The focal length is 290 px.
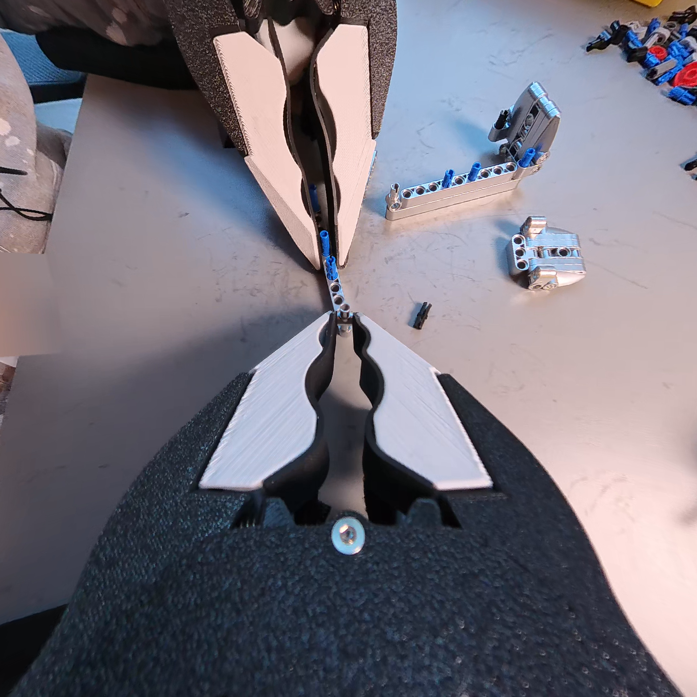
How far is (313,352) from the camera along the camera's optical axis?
0.106 metres

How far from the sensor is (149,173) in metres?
0.204

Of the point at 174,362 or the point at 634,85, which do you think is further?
the point at 634,85

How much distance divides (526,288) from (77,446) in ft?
0.862

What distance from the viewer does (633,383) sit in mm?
152

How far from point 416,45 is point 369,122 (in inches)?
6.23

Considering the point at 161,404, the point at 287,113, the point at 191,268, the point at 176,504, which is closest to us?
the point at 176,504

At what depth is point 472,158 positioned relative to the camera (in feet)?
0.642

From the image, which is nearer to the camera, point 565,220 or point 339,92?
point 339,92

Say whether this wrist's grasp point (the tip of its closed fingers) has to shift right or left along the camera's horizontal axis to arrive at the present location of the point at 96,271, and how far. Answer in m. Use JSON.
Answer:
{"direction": "left", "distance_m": 0.159}

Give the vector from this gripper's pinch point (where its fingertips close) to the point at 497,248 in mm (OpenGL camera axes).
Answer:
(90, 46, -24)

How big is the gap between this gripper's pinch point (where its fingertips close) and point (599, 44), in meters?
0.283

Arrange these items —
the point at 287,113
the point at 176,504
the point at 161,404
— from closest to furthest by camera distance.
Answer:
the point at 176,504, the point at 287,113, the point at 161,404

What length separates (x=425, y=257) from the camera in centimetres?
17.8

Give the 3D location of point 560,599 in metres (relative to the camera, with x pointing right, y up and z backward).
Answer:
(0.032, -0.038, -0.045)

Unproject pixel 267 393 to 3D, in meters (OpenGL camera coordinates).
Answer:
(-0.024, -0.014, -0.088)

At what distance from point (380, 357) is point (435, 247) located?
10.7 centimetres

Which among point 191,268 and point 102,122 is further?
point 102,122

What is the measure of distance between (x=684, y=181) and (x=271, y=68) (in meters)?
0.250

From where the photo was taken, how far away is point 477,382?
15.6 centimetres

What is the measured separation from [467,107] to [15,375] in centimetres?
33.5

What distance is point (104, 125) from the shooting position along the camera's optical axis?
0.218 metres

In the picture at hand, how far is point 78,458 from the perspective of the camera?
0.504 ft

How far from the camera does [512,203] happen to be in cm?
18.5

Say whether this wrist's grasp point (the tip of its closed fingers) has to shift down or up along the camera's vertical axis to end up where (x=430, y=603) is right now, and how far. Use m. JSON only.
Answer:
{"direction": "down", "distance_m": 0.053}

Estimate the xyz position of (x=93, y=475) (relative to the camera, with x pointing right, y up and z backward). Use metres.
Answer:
(-0.132, -0.065, -0.151)

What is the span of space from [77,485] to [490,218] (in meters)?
0.276
